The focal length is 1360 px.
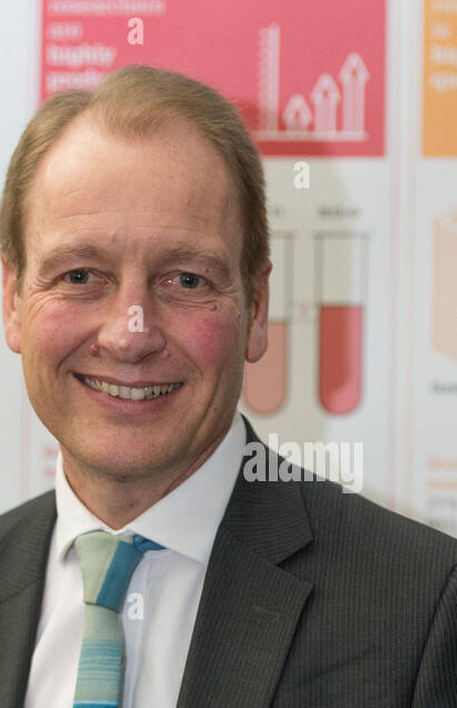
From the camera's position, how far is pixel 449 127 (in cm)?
262

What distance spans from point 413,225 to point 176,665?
1.23 m

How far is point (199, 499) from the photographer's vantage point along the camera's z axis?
1.70m

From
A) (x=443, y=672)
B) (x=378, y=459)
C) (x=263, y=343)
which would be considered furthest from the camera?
(x=378, y=459)

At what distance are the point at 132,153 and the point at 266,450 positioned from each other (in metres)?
0.42

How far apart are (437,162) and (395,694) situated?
135 cm

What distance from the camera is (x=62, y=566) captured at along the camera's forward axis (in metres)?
1.78

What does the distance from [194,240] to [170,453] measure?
0.86ft

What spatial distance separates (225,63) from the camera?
2.69m

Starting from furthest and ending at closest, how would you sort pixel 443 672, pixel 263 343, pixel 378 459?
pixel 378 459, pixel 263 343, pixel 443 672

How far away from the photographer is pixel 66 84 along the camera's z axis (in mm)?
2720

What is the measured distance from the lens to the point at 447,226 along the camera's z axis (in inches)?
103

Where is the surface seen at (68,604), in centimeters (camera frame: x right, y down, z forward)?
(-21, 32, 174)

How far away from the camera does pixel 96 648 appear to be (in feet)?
5.37

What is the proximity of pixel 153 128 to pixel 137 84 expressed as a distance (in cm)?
7

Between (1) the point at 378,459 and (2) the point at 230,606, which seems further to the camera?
(1) the point at 378,459

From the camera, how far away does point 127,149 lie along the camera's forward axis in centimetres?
170

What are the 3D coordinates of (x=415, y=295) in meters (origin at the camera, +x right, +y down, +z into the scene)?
(0.36, -0.11, 2.60)

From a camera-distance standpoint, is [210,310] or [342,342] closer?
[210,310]

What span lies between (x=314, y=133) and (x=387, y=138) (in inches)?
5.5

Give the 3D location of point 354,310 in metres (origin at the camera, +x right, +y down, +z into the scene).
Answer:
(0.24, -0.08, 2.61)

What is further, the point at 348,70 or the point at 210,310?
the point at 348,70

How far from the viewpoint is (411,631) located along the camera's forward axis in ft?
5.10
